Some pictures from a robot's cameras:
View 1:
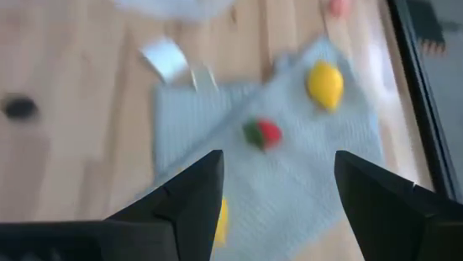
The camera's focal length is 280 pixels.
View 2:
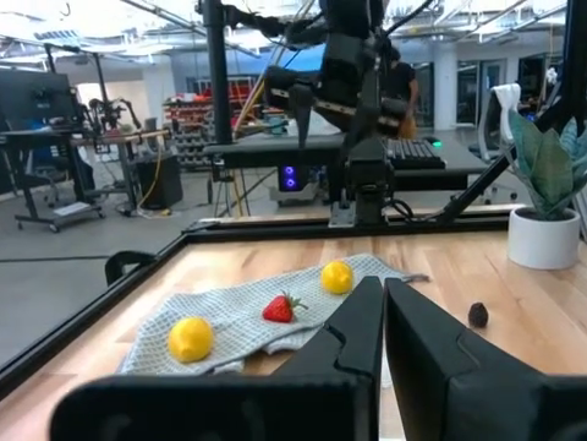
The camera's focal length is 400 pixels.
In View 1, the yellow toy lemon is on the right.
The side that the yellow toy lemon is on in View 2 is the left.
